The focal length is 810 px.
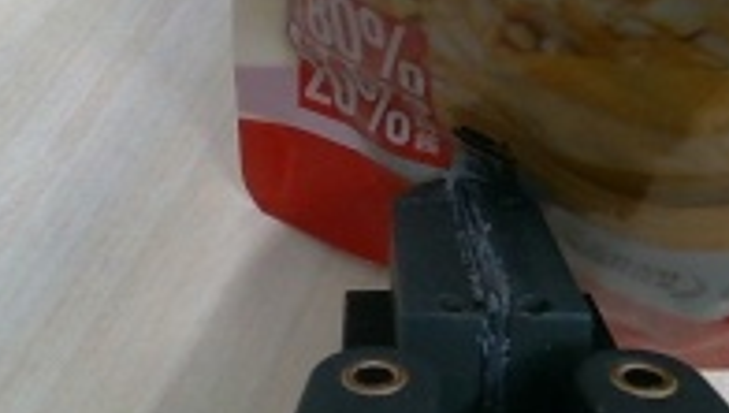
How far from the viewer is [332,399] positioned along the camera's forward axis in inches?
2.65

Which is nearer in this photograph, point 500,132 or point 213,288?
point 500,132

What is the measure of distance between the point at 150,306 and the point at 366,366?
0.193 ft

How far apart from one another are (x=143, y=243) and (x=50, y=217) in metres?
0.014

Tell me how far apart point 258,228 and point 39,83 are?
0.140ft

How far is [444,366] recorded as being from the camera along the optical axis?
7.6 cm

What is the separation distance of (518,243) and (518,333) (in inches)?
0.50

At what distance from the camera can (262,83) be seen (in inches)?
3.84

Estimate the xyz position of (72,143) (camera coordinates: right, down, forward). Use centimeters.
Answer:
(-4.6, -1.0, 12.8)

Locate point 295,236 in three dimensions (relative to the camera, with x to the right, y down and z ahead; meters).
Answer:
(-0.011, 0.005, 0.129)

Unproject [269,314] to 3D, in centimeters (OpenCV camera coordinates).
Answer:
(-1.4, 1.6, 12.4)

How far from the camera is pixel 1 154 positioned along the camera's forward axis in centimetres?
12.5

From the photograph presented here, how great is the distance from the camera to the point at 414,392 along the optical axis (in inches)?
2.66

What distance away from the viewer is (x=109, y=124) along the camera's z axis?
0.130 m

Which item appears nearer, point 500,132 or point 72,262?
point 500,132

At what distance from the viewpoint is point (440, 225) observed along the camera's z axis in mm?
89

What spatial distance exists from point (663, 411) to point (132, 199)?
88mm

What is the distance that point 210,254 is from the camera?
4.94 inches

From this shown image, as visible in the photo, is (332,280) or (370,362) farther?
(332,280)

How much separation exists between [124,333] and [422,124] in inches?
2.24

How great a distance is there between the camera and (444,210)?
0.300 ft
